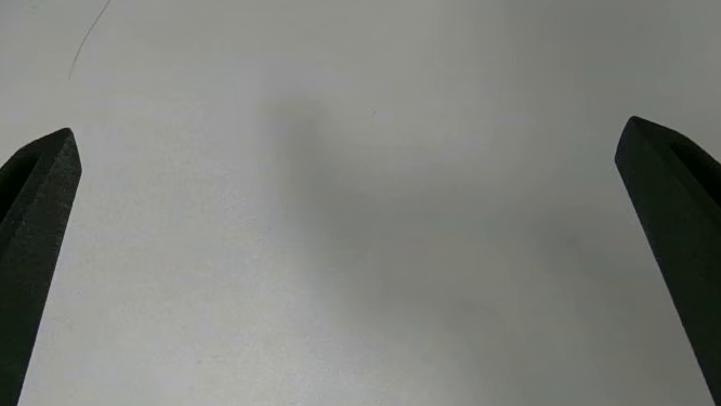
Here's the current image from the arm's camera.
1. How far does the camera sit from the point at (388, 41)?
0.232 metres.
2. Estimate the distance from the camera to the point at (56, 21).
0.238 metres.
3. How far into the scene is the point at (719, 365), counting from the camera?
0.099 metres.
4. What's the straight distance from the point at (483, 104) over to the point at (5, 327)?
0.171 metres.
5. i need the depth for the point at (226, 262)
0.228 metres.
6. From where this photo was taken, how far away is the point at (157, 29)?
0.236 metres.
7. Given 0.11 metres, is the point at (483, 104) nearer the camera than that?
No.
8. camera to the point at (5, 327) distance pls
0.089 metres.
